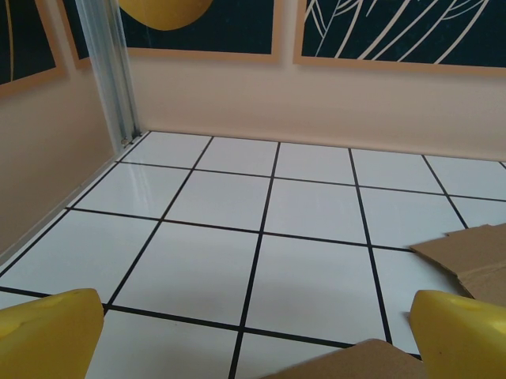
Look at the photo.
Relative to my fingers, the cardboard located at (373, 358) is on my right.
In the camera picture, the vertical way to aim at the cardboard located at (373, 358) is down.
